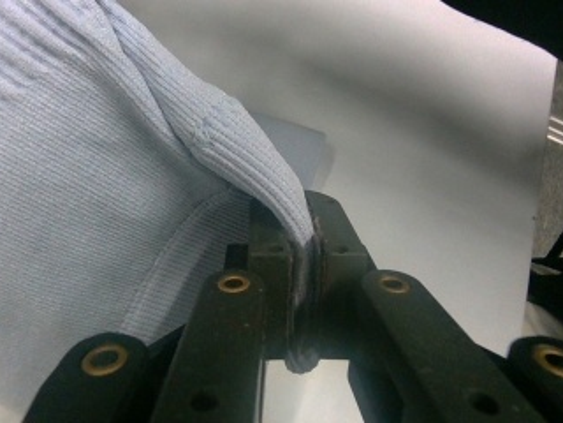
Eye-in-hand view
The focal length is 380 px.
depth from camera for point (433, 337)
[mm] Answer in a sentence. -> That's 61 millimetres.
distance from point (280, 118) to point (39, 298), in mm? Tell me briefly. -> ~149 millimetres
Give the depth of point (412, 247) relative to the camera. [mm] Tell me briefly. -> Roughly 201 millimetres.
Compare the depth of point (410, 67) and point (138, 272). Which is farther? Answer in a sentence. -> Point (410, 67) is deeper.
